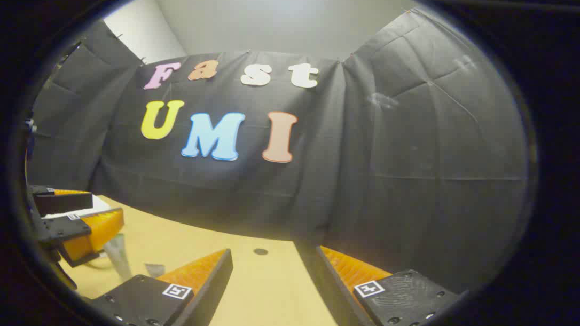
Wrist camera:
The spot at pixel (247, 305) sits 266 millimetres from the camera.
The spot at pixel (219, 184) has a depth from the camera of 798 millimetres.
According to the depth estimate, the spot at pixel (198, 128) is 815 millimetres from the camera.
